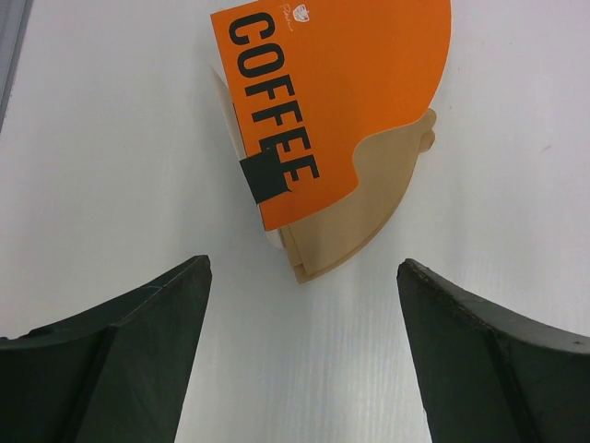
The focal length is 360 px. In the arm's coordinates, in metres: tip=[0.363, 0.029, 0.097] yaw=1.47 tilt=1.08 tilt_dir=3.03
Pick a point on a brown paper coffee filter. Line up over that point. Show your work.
Brown paper coffee filter: pixel (323, 240)
Going straight down, the gripper lands at: (301, 278)
Offset right in the image ~ 0.013 m
Offset up in the image ~ 0.021 m
Image right, in the arm's axes = (cos(yaw), sin(yaw)) = (cos(1.47), sin(1.47)) = (0.101, 0.995)
Image up, in the arm's axes = (-sin(yaw), cos(yaw)) = (-0.995, 0.101)
Move = offset right * image right + offset up * image up = 0.013 * (0.101, 0.995) + 0.021 * (-0.995, 0.101) = (-0.020, 0.015) m
Target = tip + move = (0.363, 0.029) + (-0.020, 0.015) = (0.343, 0.044) m
Length of the move = sqrt((-0.020)**2 + 0.015**2) = 0.025 m
Lined up before moving (within 0.02 m)? 0.025 >= 0.02, so no
